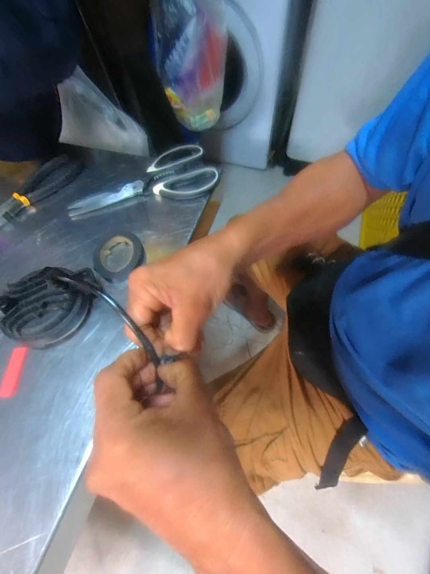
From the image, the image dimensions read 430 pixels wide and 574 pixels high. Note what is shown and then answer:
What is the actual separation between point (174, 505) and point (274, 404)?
0.943 ft

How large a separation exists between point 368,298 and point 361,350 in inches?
2.35

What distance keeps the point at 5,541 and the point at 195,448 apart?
167mm

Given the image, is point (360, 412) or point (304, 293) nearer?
point (360, 412)

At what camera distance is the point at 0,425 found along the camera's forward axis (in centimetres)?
22.3

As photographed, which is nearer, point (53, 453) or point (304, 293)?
point (53, 453)

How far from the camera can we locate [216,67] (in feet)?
2.559

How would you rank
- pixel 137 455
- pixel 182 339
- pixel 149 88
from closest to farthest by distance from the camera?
pixel 137 455, pixel 182 339, pixel 149 88

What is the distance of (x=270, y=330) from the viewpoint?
0.986 metres

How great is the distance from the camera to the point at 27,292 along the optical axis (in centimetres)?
24.5

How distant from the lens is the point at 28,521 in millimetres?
191

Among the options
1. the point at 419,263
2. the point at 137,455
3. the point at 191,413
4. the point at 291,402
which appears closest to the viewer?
the point at 137,455

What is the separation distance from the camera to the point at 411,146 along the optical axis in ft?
0.766

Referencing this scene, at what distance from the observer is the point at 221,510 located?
0.463 ft

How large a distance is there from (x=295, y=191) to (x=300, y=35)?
1.223 metres

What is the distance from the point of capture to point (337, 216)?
293 millimetres

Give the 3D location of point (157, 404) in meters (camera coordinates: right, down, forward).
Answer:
(-0.048, 0.097, 0.215)

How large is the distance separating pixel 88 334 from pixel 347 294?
30.8 centimetres

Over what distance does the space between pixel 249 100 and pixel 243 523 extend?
137.4cm

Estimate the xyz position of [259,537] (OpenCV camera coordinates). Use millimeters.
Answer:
(24, 133, 138)

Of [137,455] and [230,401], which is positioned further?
[230,401]

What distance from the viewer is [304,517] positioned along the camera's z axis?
2.415 feet

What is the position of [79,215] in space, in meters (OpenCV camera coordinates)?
(-0.177, -0.094, 0.339)
